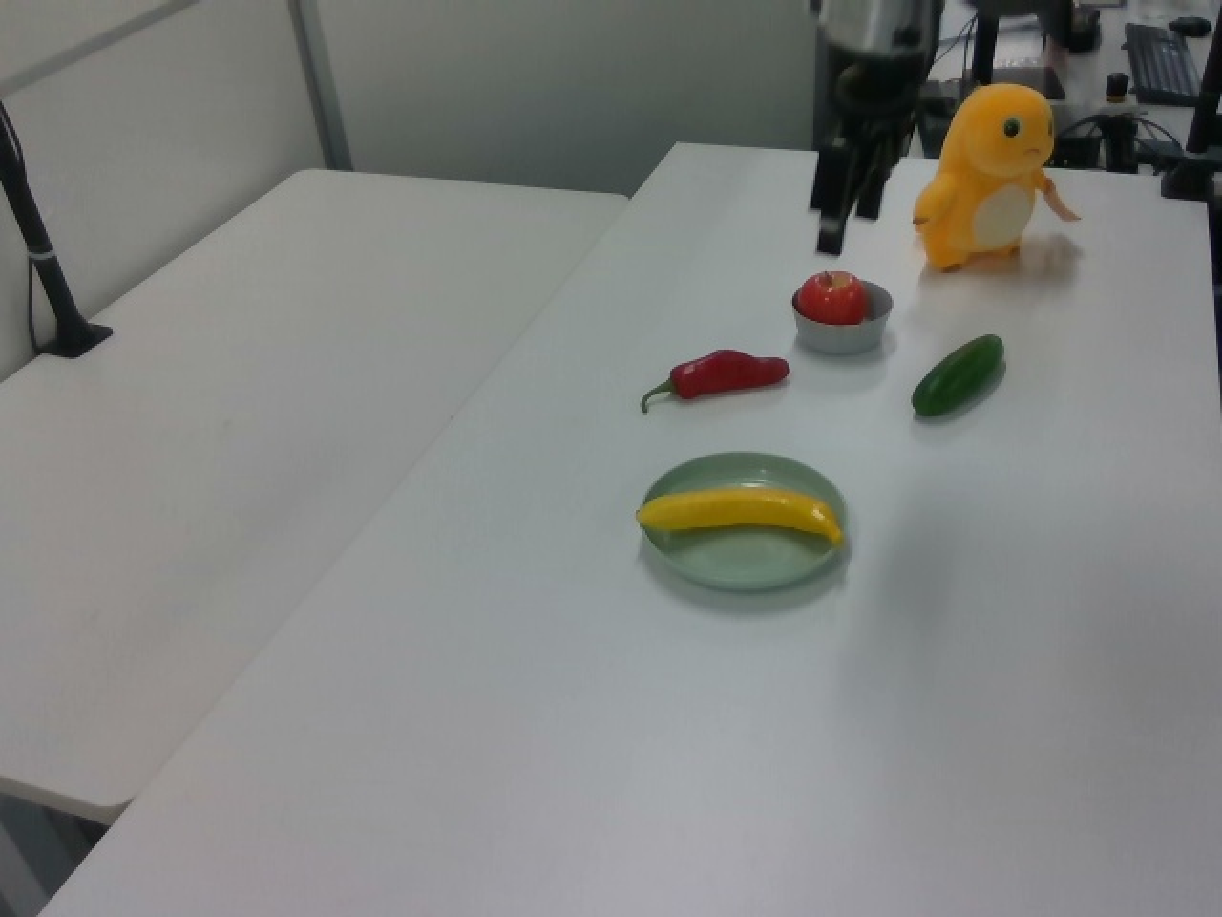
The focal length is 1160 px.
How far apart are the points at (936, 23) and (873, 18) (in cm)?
5.4
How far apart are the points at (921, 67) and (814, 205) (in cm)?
13.3
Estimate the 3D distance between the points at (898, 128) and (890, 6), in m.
0.160
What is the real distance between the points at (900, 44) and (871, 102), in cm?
4.9
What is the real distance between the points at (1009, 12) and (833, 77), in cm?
17.1
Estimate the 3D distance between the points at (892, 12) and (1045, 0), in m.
0.129
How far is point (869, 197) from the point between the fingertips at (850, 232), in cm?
4.6
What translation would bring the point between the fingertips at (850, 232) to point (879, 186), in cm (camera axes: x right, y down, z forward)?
2.8, -4.3, 1.1
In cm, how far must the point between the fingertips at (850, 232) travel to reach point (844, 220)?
6.0
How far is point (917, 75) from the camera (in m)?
0.922
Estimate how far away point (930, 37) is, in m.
0.898
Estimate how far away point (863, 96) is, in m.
0.921
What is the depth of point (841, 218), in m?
0.968
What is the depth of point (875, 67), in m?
0.906
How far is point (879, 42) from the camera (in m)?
0.889
